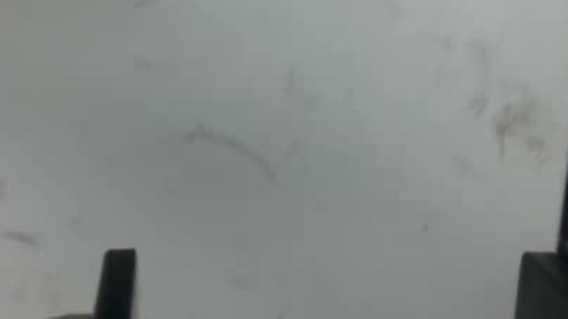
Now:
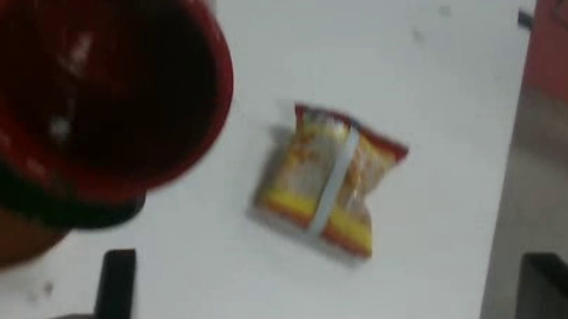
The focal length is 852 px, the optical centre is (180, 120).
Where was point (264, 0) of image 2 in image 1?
out of view
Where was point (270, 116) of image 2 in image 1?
out of view
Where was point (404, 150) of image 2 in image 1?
out of view
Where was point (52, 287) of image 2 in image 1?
out of view
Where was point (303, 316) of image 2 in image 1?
out of view
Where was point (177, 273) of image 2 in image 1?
out of view
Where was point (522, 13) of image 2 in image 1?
out of view
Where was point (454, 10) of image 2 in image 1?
out of view
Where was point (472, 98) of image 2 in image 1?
out of view
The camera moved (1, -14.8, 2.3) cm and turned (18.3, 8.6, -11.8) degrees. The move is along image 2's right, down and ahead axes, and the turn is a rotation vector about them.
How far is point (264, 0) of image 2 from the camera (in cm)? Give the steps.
In image 1: out of view, so can't triangulate
Depth by eye ≈ 64.1 cm
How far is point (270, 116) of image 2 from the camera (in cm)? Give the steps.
In image 1: out of view, so can't triangulate
Depth by eye ≈ 59.9 cm
